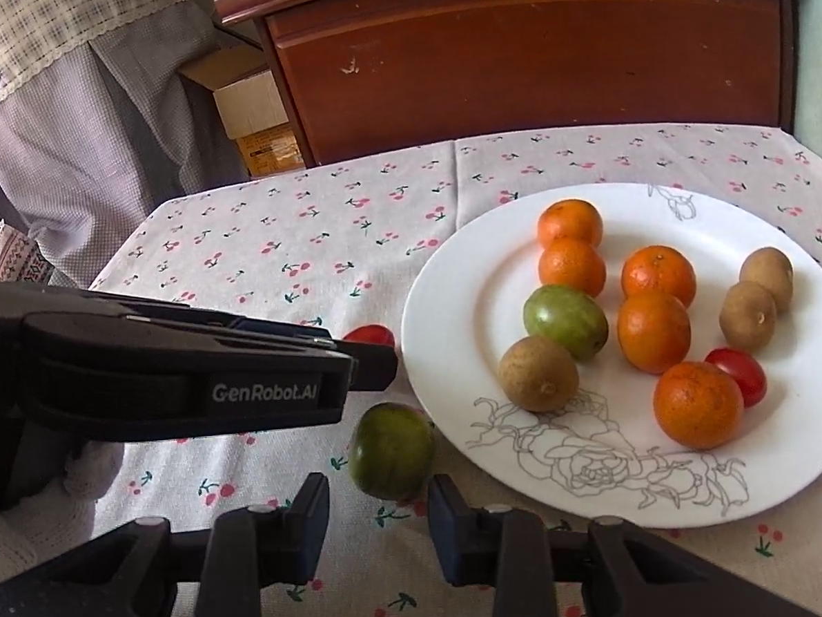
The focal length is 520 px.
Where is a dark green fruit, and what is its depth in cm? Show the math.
Position in the image: (392, 449)
Opposite edges: (382, 500), (401, 403)
Size in the image = sqrt((401 - 382)^2 + (500 - 403)^2) = 99 px
True size ≈ 3.2 cm
Depth = focal length * true size / size in the image = 520 * 3.2 / 99 = 16.8 cm
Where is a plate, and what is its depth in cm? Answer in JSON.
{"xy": [796, 453], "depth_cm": 12.5}
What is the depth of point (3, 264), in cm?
50.6
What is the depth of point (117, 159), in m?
0.504
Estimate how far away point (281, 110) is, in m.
0.533
